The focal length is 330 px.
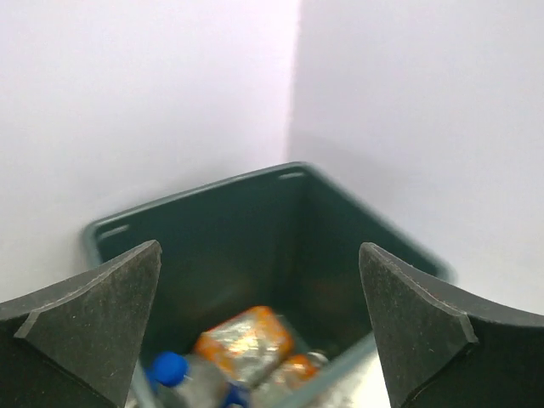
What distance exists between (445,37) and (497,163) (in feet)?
0.600

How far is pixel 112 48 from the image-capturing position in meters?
0.307

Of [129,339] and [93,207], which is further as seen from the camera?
[93,207]

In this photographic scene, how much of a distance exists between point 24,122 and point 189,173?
0.685 ft

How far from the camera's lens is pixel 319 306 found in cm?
55.2

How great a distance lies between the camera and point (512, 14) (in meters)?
0.378

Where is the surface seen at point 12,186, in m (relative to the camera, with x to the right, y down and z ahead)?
(-0.228, -0.019, 0.286)

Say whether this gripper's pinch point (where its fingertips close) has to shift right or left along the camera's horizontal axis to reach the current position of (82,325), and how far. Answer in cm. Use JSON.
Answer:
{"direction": "left", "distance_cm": 4.4}

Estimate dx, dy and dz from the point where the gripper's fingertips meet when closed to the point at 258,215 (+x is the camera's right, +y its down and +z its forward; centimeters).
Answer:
(-1.7, -0.8, 35.0)

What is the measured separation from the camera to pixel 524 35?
38.0 cm

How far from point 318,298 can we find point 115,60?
1.428ft

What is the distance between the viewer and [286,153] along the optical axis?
666mm

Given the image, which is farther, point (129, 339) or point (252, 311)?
point (252, 311)

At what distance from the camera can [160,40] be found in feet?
1.124

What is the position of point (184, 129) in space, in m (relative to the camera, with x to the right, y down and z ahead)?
(-0.114, -0.099, 0.421)

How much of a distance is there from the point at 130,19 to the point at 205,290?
1.196ft

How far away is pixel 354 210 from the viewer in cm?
44.0

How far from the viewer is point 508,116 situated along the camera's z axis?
42.3cm

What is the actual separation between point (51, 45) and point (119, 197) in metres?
0.166

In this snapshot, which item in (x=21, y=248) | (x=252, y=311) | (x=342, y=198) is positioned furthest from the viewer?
(x=252, y=311)

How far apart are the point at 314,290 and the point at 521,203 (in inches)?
12.79

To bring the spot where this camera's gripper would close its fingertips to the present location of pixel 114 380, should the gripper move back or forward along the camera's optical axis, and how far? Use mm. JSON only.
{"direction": "back", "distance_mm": 44}

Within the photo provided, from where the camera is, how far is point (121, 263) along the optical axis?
0.114 meters

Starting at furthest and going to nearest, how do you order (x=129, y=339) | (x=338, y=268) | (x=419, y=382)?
(x=338, y=268) → (x=129, y=339) → (x=419, y=382)

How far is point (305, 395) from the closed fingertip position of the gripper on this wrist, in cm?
15.5

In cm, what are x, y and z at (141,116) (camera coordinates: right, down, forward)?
(-14.5, -10.0, 36.1)

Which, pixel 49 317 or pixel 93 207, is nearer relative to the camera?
pixel 49 317
